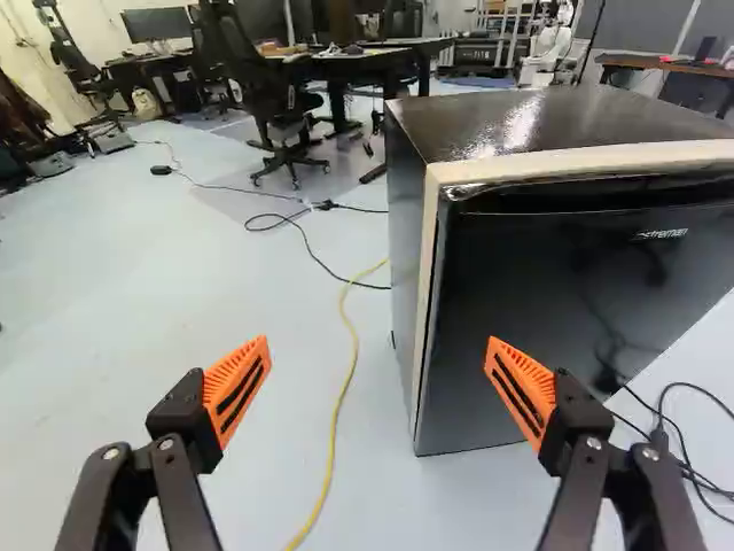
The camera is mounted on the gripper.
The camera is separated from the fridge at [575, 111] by 40.8 cm.
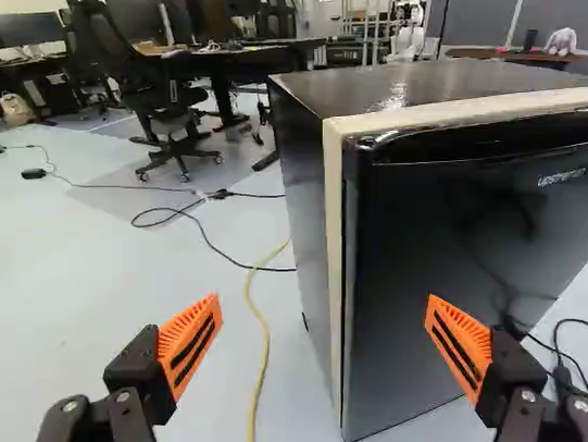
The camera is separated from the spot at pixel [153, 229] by 159.7 cm.
